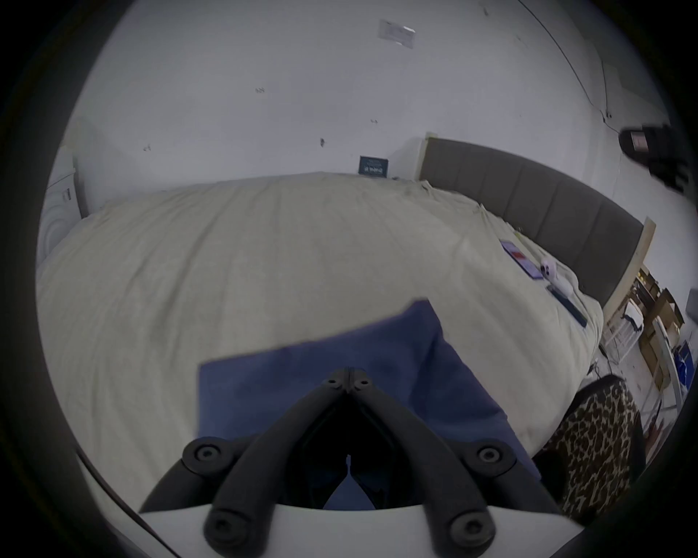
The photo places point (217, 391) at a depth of 13.6 cm.
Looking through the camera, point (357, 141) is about 95.8 cm away.
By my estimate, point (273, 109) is 72.9 cm from the camera.
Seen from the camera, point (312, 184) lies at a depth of 73.1 cm.
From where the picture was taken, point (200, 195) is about 55.5 cm away.
